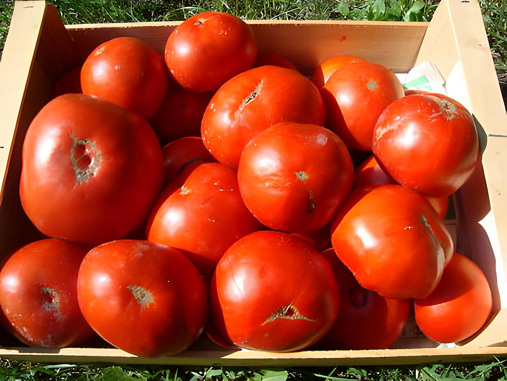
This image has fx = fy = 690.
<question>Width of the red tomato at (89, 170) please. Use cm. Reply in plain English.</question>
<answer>The red tomato at (89, 170) measures 10.8 centimeters across.</answer>
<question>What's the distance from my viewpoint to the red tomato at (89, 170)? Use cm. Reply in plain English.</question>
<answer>The range from the camera to the red tomato at (89, 170) is 49.4 centimeters.</answer>
